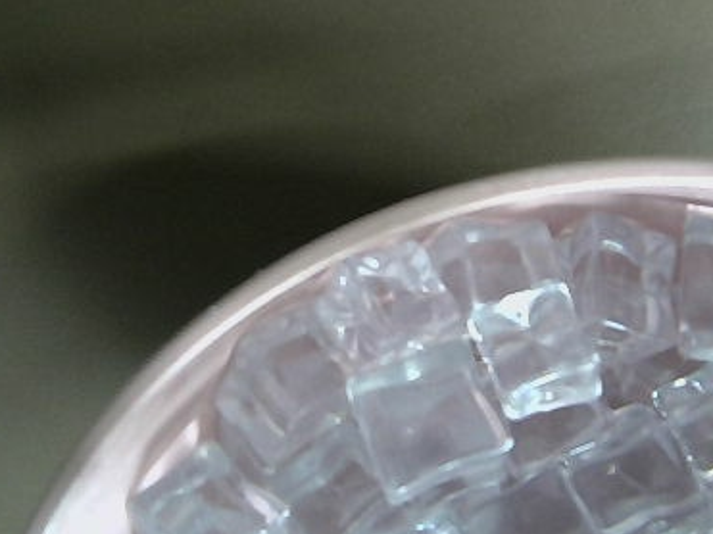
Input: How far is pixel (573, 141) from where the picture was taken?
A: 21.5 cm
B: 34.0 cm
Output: A
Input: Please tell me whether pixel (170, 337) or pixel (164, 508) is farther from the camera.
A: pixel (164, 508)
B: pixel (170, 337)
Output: B
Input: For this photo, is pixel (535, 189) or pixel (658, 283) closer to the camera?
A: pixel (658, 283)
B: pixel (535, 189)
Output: B
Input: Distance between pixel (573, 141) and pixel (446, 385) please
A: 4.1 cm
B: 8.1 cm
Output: B
